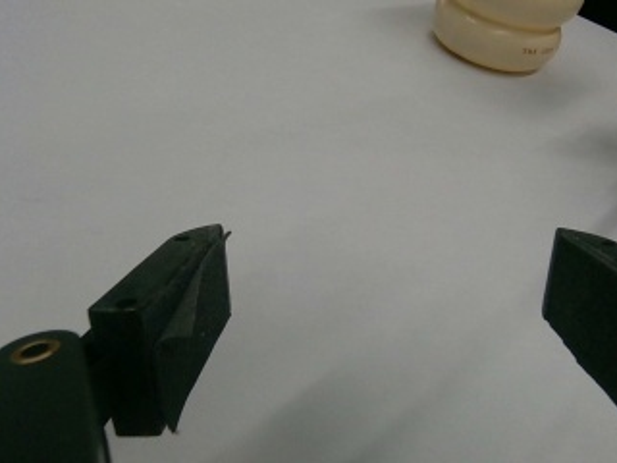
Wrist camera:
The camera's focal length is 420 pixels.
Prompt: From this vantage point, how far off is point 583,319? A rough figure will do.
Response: 8 centimetres

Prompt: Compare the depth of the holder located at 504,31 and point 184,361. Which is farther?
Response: the holder located at 504,31

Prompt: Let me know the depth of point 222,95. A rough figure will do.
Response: 24 centimetres

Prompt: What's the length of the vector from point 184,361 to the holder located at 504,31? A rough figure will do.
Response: 31 centimetres

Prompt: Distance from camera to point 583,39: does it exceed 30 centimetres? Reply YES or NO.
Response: YES

